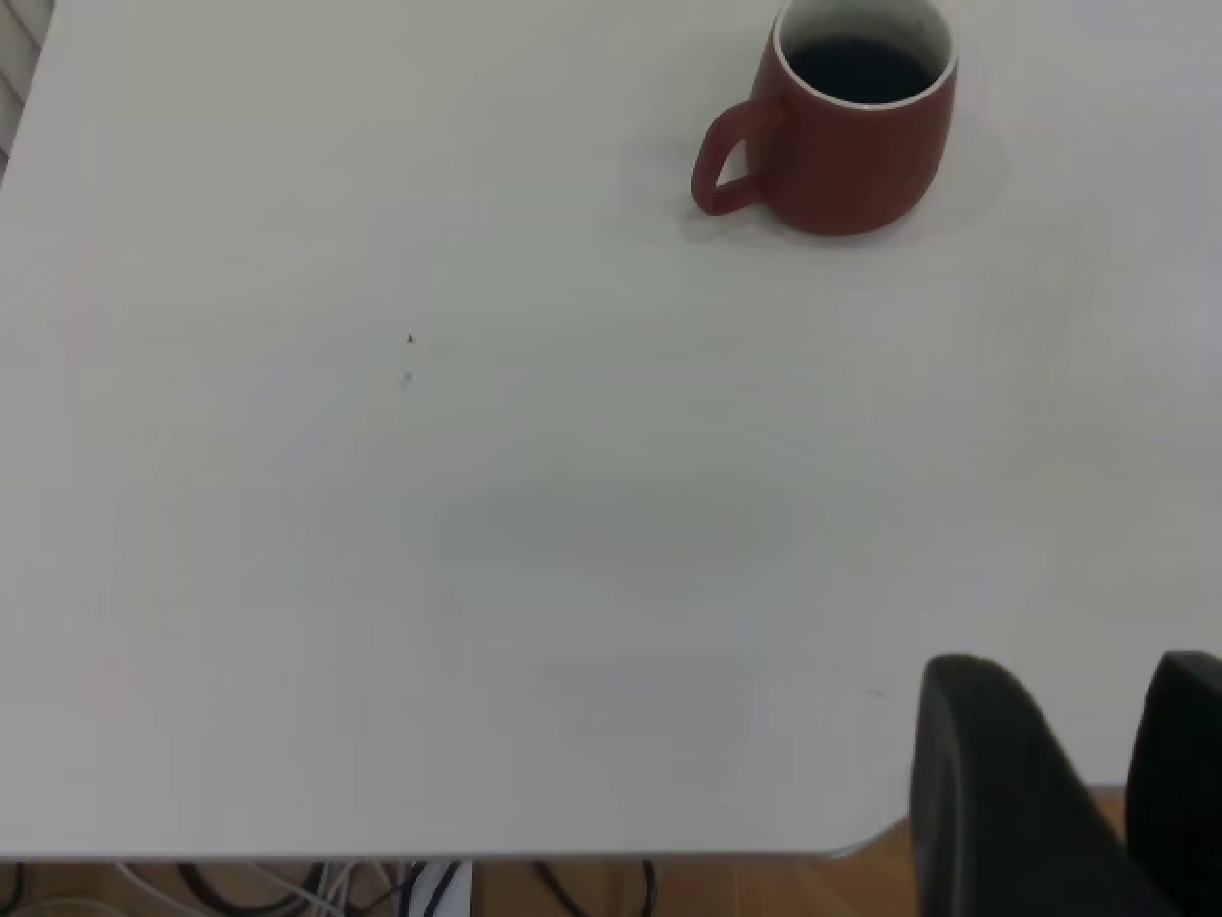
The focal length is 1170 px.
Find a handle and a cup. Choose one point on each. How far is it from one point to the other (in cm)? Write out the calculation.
Handle: at (757, 115), depth ≈ 50.8 cm
Cup: at (842, 153), depth ≈ 51.2 cm
Difference in the image plane ≈ 4.1 cm
Depth difference = 51.2 − 50.8 = 0.4 cm
Straight-line distance = √(difference in the image plane² + depth difference²) = √(4.1² + 0.4²) = 4.1 cm
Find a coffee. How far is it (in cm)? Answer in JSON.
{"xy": [863, 71], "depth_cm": 54.2}
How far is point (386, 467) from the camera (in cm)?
52.3
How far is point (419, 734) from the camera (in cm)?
47.0
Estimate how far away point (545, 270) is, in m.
0.57
